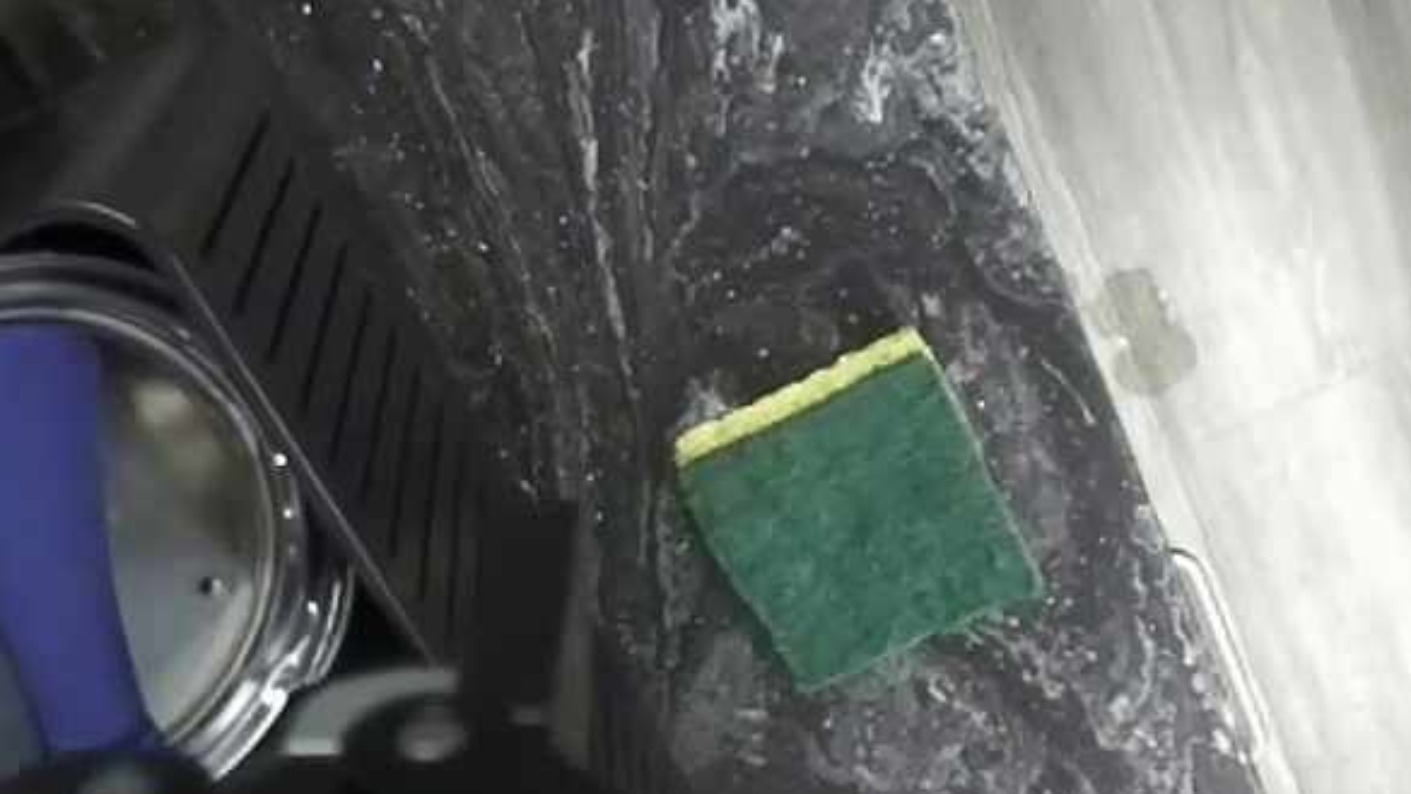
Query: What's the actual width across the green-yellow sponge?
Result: 7.4 centimeters
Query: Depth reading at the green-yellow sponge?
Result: 45.8 centimeters
